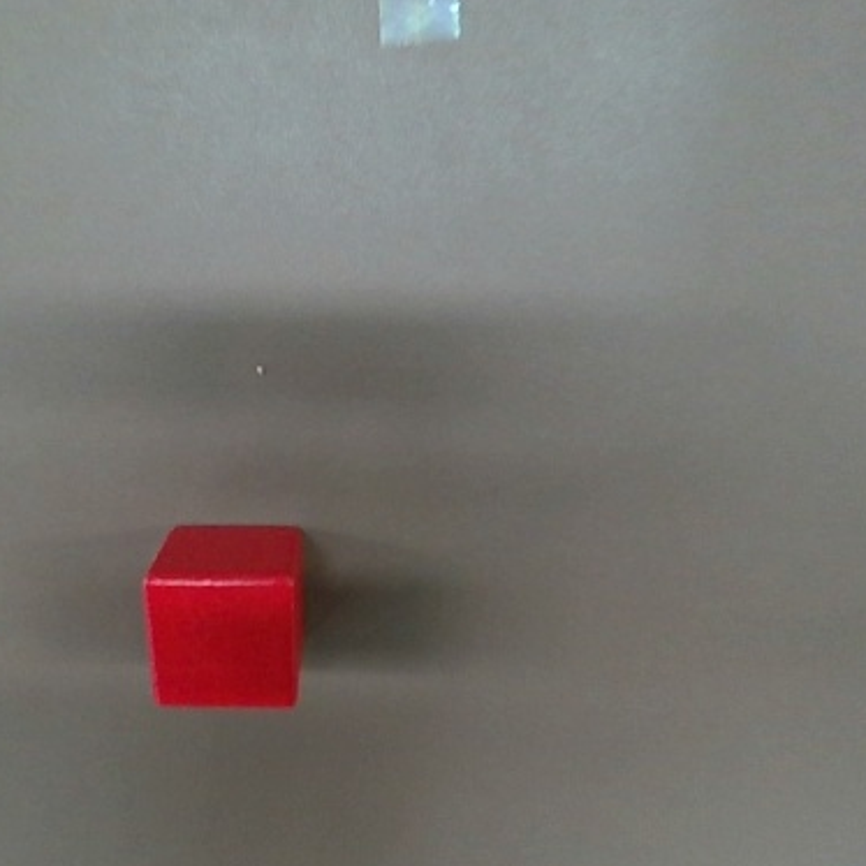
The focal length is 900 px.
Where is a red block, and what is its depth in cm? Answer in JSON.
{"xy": [223, 584], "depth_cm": 28.9}
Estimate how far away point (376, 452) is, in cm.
32.1
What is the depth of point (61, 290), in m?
0.30
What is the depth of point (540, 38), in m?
0.27
